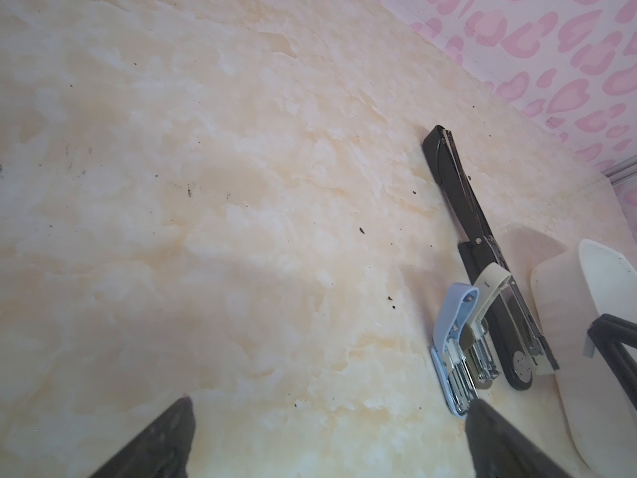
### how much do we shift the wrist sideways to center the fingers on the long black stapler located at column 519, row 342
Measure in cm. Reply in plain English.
Taken left-right from the claw, the long black stapler located at column 519, row 342 is located 19.9 centimeters right.

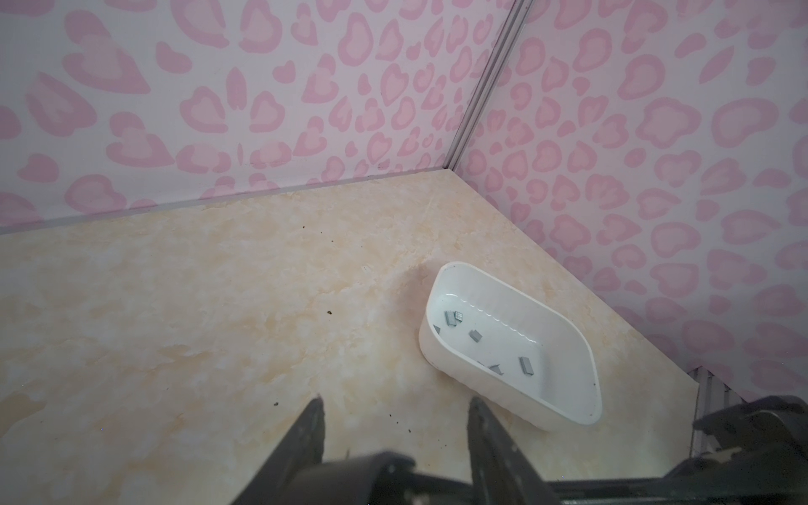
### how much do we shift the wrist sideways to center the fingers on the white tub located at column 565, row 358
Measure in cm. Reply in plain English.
Taken left-right from the claw, the white tub located at column 565, row 358 is located 26.8 centimeters right.

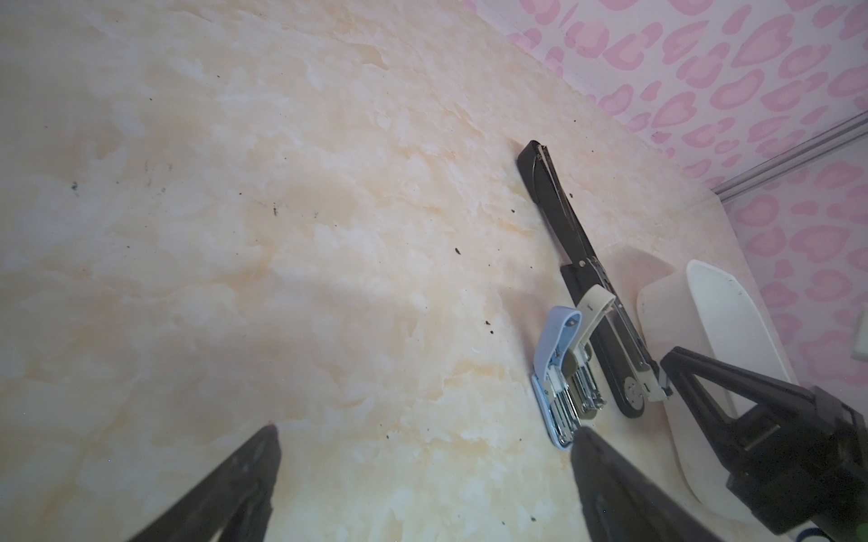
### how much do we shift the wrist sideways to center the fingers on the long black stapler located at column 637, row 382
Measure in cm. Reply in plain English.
Taken left-right from the claw, the long black stapler located at column 637, row 382 is located 20.4 centimeters right.

